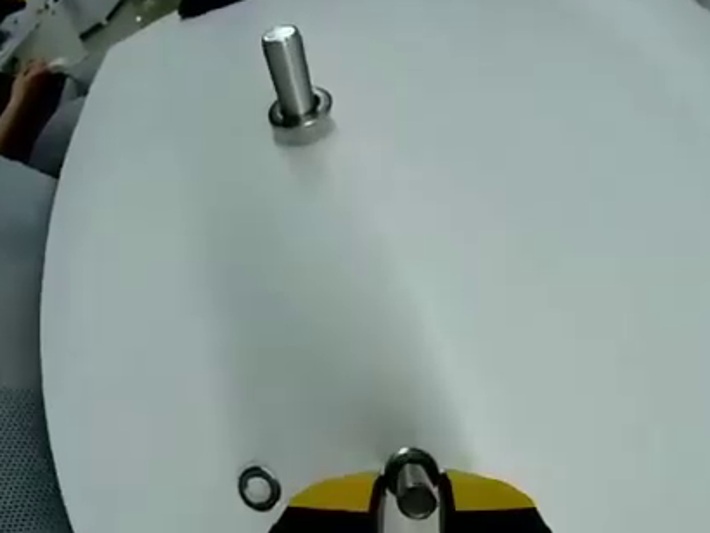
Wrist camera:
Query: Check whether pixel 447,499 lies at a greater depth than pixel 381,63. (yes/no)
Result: no
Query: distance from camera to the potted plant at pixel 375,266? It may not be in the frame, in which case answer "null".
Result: null
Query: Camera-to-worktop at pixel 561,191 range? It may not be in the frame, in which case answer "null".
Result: 16.4cm, roughly.
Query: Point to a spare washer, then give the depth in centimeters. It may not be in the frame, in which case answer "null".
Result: 260,490, 12.1cm
